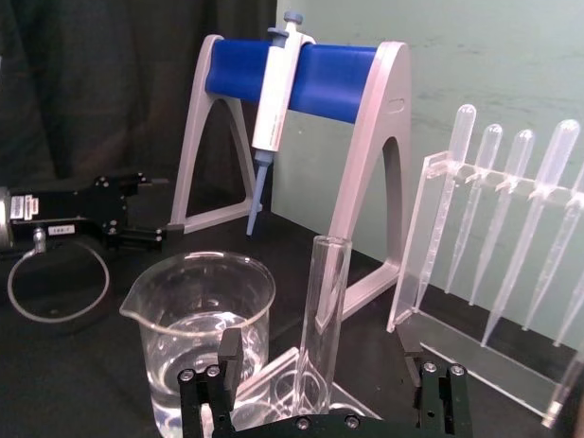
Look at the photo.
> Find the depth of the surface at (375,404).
approximately 0.309 m
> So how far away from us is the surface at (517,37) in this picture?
approximately 0.586 m
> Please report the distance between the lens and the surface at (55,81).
approximately 0.670 m
